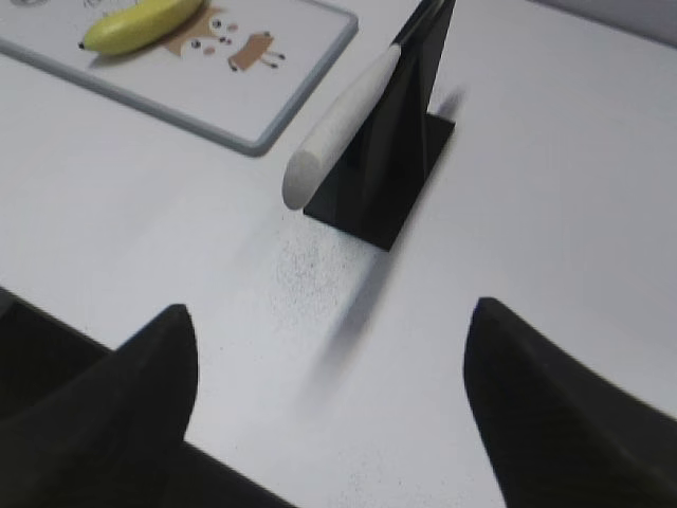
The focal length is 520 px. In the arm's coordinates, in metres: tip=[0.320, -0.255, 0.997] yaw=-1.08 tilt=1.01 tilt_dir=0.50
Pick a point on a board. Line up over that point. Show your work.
Board: pixel (229, 76)
Going straight down, the gripper lands at: (332, 489)
Gap right in the image ≈ -0.095 m
Gap up in the image ≈ 0.356 m
Image right, in the arm's axes = (cos(yaw), sin(yaw)) = (cos(-1.08), sin(-1.08)) = (0.471, -0.882)
Image up, in the arm's axes = (-sin(yaw), cos(yaw)) = (0.882, 0.471)
Move = gap right × image right + gap up × image up = -0.095 × (0.471, -0.882) + 0.356 × (0.882, 0.471) = (0.269, 0.251) m
Goal = tip + move = (0.320, -0.255) + (0.269, 0.251) = (0.589, -0.004) m
Length of the move = √(0.269² + 0.251²) = 0.368 m
Lined up before the move (within 0.02 m)? 0.368 ≥ 0.02, so no
